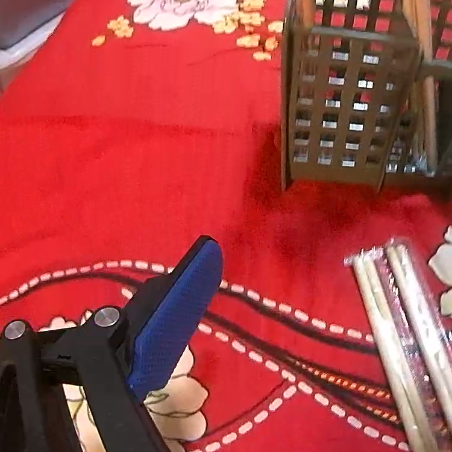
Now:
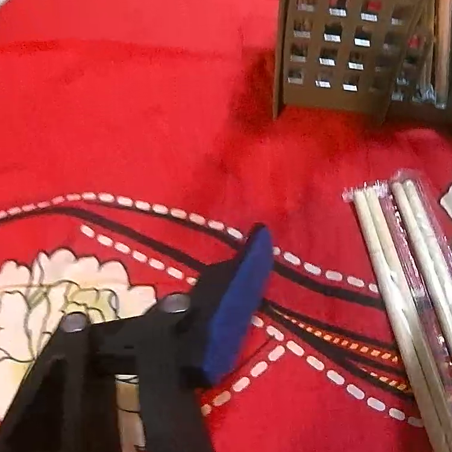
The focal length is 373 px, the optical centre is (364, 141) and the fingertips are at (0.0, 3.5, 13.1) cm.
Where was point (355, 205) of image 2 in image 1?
[354, 269]
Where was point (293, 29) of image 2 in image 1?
[296, 118]
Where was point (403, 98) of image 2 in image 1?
[396, 169]
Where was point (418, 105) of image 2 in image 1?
[410, 175]
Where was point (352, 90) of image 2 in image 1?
[351, 166]
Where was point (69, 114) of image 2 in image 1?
[97, 186]
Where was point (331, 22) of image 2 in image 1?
[327, 112]
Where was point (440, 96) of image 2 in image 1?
[430, 164]
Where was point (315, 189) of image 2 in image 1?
[319, 255]
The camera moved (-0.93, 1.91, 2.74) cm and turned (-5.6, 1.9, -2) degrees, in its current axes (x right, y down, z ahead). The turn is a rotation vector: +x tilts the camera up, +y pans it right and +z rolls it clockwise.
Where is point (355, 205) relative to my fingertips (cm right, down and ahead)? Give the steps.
Match in image 1: (354, 269)
Lens distortion: too large to triangulate
Depth ≈ 16.4 cm
Right of the camera = (x - centre x) * depth / focal length = (355 - 364) * 16.4 / 373 = -0.4 cm
Down from the camera = (y - centre y) * depth / focal length = (205 - 141) * 16.4 / 373 = 2.8 cm
From the fingertips = (right, down, depth) - fingertips = (-0.4, 2.8, 16.4) - (0.0, 3.5, 13.1) = (-0.4, -0.7, 3.3) cm
Would closing now pinch that exact spot? no
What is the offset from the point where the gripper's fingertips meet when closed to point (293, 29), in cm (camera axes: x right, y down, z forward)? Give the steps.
Match in image 1: (296, 118)
Lens distortion: too large to triangulate
Depth ≈ 16.4 cm
Right of the camera ≈ -3.2 cm
Down from the camera ≈ -5.2 cm
From the fingertips = (right, down, depth) - fingertips = (-3.2, -5.2, 16.4) - (0.0, 3.5, 13.1) = (-3.2, -8.7, 3.3) cm
Would closing now pinch that exact spot? no
